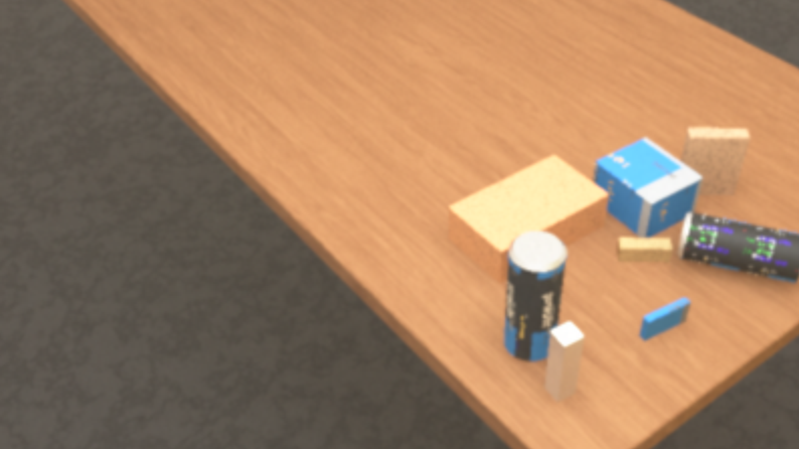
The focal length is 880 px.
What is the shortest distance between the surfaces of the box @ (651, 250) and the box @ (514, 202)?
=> 3.9 centimetres.
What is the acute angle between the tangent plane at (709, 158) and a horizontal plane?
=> 90°.
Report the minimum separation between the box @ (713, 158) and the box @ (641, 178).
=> 1.0 centimetres.
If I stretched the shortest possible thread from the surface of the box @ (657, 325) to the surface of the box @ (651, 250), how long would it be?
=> 8.3 centimetres.
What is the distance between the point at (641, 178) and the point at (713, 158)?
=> 9.8 centimetres.
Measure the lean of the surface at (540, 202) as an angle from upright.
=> 90°.
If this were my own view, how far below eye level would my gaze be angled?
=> 41°.
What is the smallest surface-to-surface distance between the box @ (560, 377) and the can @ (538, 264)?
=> 2.7 centimetres.
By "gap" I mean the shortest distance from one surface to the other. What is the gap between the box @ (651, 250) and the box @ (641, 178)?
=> 1.8 centimetres.
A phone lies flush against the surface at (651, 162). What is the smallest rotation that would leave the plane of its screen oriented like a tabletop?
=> 0°.
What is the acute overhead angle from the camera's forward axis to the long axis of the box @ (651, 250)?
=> 83°.
